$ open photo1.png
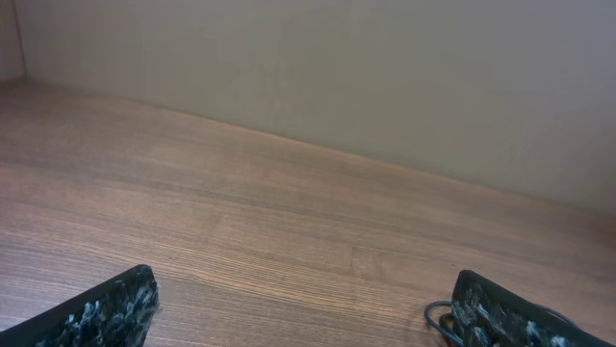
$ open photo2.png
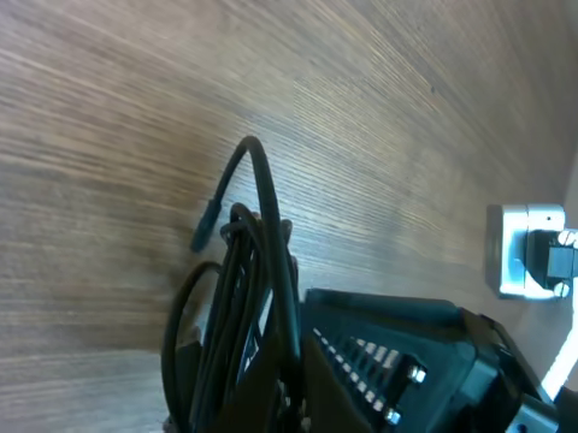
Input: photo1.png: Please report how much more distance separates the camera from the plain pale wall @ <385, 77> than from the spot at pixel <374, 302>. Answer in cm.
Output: 25.2
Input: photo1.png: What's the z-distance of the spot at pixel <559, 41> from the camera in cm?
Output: 52.8
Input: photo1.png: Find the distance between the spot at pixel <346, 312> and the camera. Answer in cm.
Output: 30.0
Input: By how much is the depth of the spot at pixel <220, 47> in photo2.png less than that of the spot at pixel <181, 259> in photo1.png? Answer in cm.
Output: 10.6
